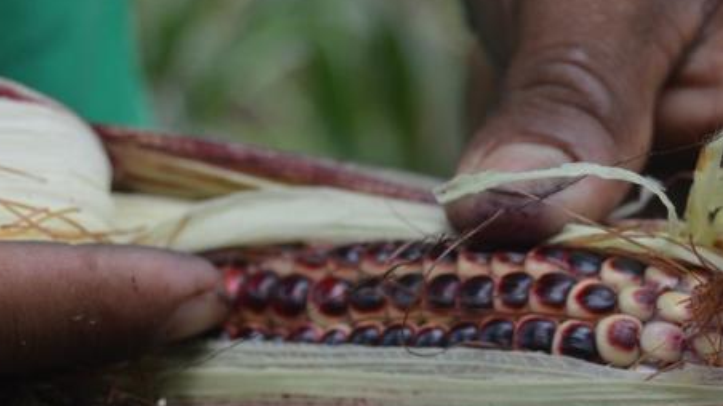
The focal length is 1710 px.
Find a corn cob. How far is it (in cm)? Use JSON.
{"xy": [464, 299], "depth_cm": 32.5}
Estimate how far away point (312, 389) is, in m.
0.320
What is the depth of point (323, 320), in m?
0.339
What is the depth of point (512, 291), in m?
0.323
